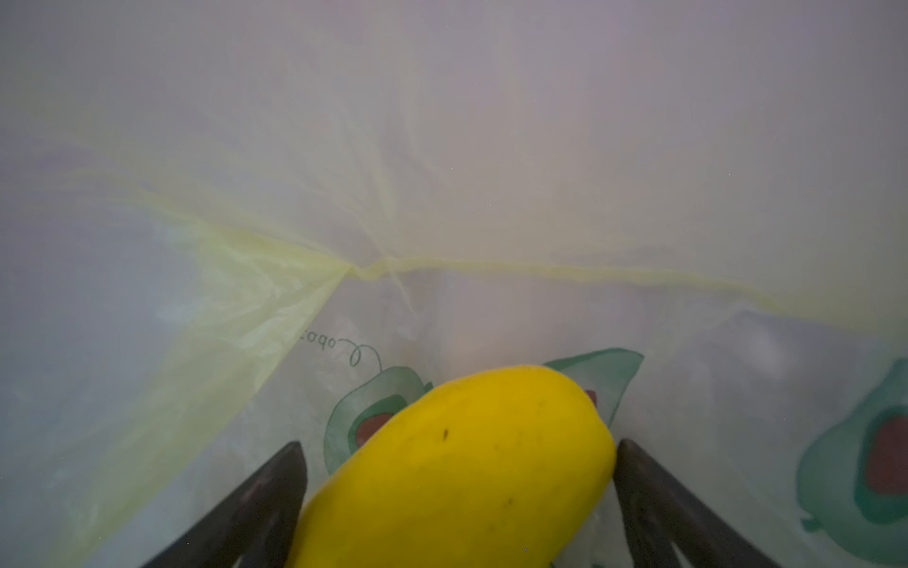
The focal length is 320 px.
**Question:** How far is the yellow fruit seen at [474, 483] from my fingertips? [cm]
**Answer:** 1.6 centimeters

